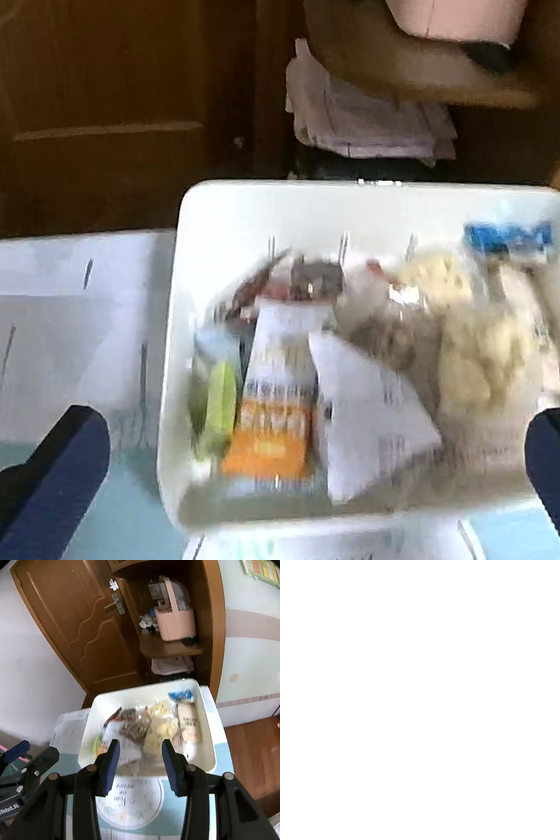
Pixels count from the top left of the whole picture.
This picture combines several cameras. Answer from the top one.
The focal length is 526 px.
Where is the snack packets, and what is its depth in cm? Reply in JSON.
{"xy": [357, 364], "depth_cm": 28.7}
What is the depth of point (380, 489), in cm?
29.5
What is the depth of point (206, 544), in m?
0.299
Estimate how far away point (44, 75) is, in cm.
108.2
